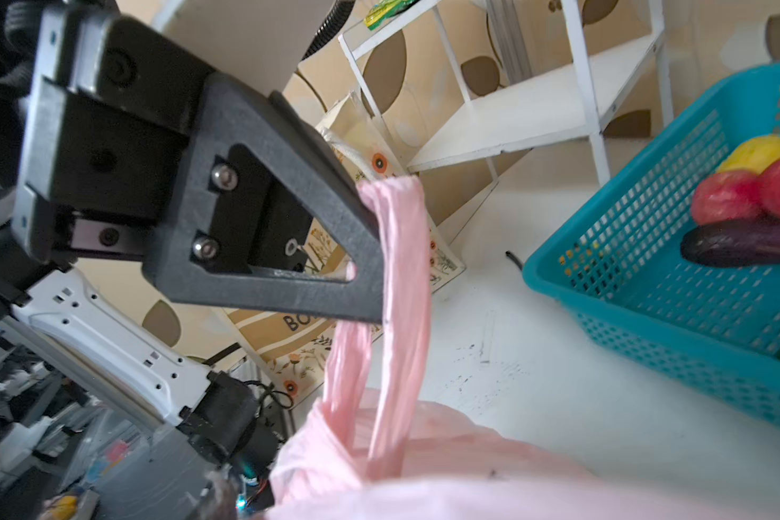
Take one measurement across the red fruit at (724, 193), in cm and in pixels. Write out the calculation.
Physical span ≈ 4.7 cm
Edges: (722, 172), (728, 219)
Span in pixels = √((728 - 722)² + (219 - 172)²) = 47 px
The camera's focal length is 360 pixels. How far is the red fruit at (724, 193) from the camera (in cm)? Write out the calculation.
Distance from the camera = focal length · physical span / span in pixels = 360 · 4.7 / 47 = 36.0 cm
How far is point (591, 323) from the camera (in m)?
0.336
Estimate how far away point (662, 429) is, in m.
0.292
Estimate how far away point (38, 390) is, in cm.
103.9
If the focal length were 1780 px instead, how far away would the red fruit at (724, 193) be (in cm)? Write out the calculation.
Distance from the camera = focal length · physical span / span in pixels = 1780 · 4.7 / 47 = 178.0 cm
